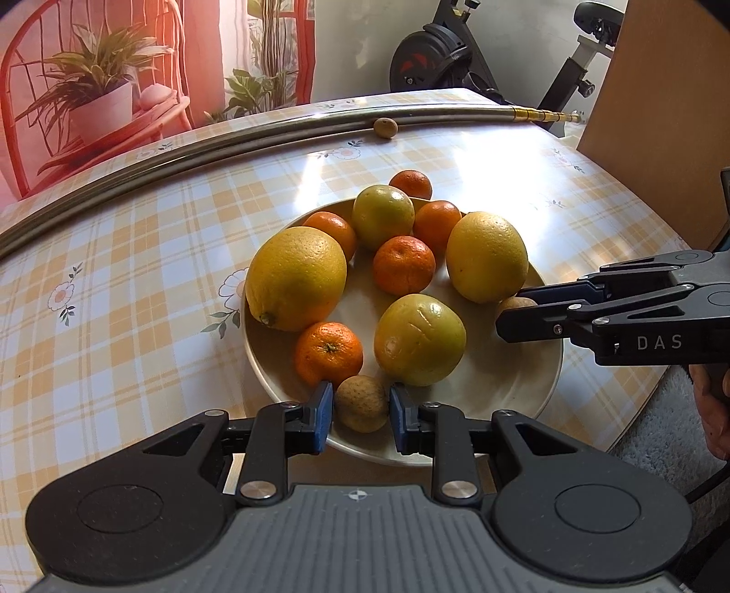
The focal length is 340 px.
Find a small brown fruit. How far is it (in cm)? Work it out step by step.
Location: (362, 403)
Endpoints: (361, 375), (361, 433)
Apparent size = 433 − 375 = 58 px
Real size ≈ 2.6 cm
Depth = focal length × real size ÷ apparent size = 340 × 2.6 ÷ 58 = 15.2 cm
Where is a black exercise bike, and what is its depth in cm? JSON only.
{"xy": [451, 51], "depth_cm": 91.4}
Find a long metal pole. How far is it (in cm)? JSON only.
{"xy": [199, 153], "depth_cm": 30.0}
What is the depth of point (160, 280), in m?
0.220
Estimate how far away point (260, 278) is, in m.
0.163
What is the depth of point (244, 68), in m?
0.668
